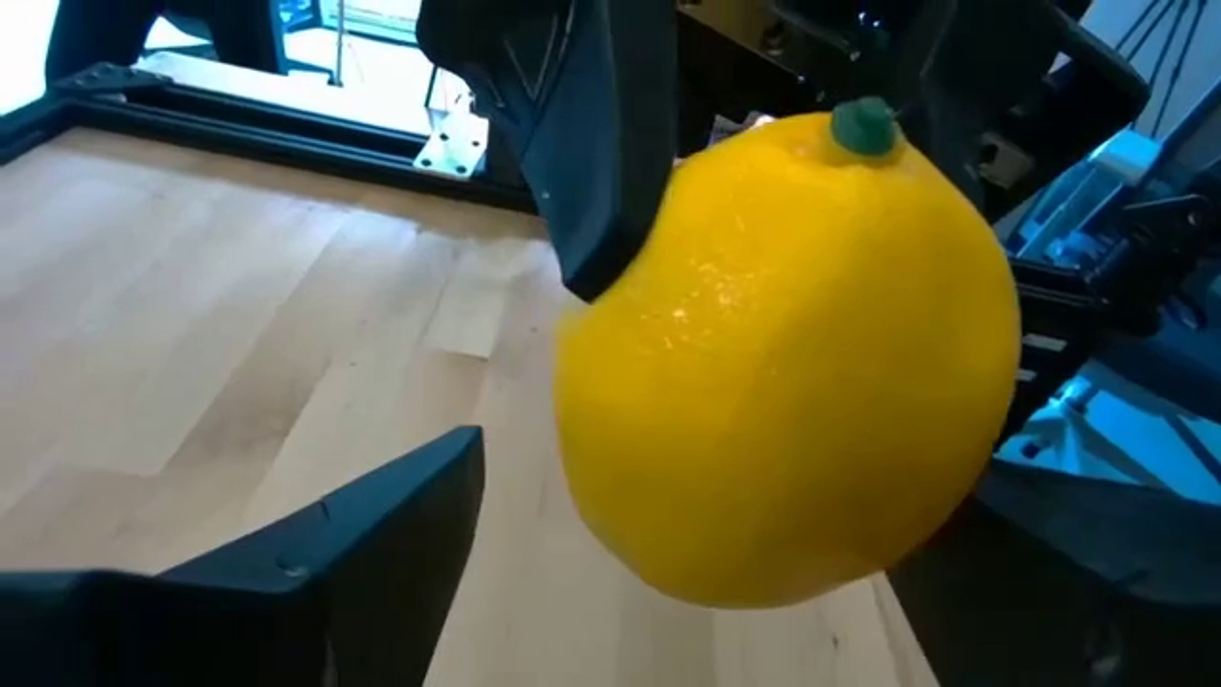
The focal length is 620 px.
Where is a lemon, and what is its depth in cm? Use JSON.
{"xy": [786, 363], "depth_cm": 6.1}
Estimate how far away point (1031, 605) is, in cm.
6.9
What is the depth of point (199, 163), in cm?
52.0
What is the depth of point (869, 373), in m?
0.062
